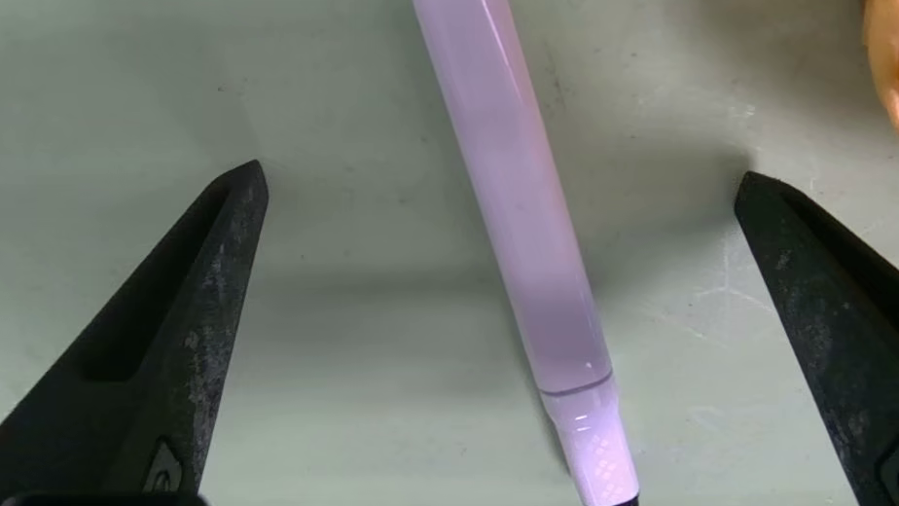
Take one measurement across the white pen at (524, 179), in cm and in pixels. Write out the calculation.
Actual size: about 1.5 cm
Endpoints: (475, 194), (555, 170)
Apparent size = sqrt((555 - 475)^2 + (194 - 170)^2) = 84 px
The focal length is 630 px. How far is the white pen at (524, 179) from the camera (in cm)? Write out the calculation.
Distance from the camera = focal length * actual size / apparent size = 630 * 1.5 / 84 = 11.2 cm
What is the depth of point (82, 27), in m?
0.116
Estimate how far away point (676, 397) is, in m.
0.144
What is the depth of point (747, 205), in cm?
12.1
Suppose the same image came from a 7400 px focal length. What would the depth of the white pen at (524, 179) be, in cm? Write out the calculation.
Distance from the camera = focal length * actual size / apparent size = 7400 * 1.5 / 84 = 132.1 cm
